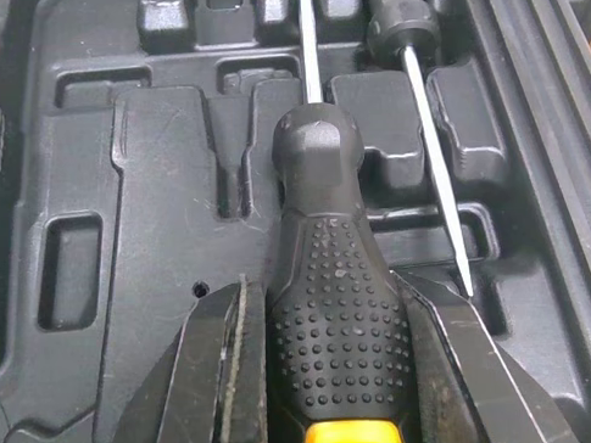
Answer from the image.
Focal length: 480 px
What's farther from the viewpoint: point column 414, row 269 or point column 447, row 293? Reply in plain English. -> Between point column 447, row 293 and point column 414, row 269, the one that lies farther from the camera is point column 414, row 269.
Need depth of point column 452, row 380 from the camera. (Unit: cm) No need to be exact. Reply in plain English. -> Looking through the camera, point column 452, row 380 is about 6 centimeters away.
From the camera, how far is point column 535, row 168 in cm? No need to be exact. Reply in plain English. -> Point column 535, row 168 is at a depth of 11 centimeters.
How far does point column 7, row 282 lie from the point of view of this shot in cm? No need to be exact. Reply in plain English. -> Point column 7, row 282 appears at a camera distance of 11 centimeters.
What depth does the camera see point column 360, row 145 at in cm? No need to be exact. Reply in plain English. -> In camera coordinates, point column 360, row 145 has a depth of 10 centimeters.
What's the distance from my viewpoint to point column 557, row 335 in cm? No need to be exact. Reply in plain English. -> Measured from the camera, point column 557, row 335 is 10 centimeters away.
How far would I have to move to get from point column 447, row 293 to point column 414, row 269 in a straight line in cm? No need to be exact. Reply in plain English. -> A straight line from point column 447, row 293 to point column 414, row 269 would be 4 centimeters long.
